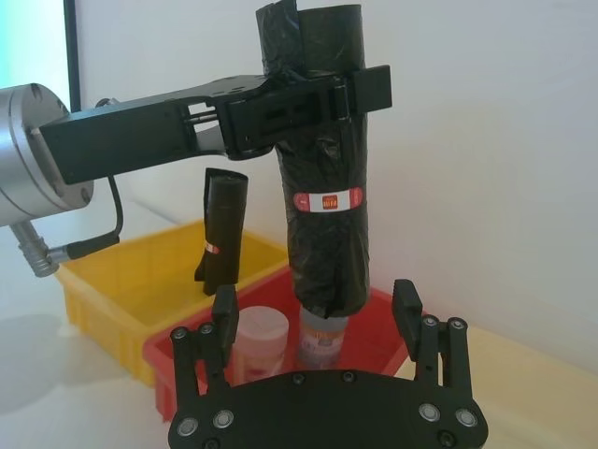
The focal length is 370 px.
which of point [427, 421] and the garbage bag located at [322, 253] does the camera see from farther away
The garbage bag located at [322, 253]

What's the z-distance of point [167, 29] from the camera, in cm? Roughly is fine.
Around 60 cm

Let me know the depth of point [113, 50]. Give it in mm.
Around 706 mm

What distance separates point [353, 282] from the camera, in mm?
Around 203 mm

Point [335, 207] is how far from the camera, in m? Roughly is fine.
Around 0.18 m

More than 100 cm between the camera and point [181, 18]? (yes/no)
No

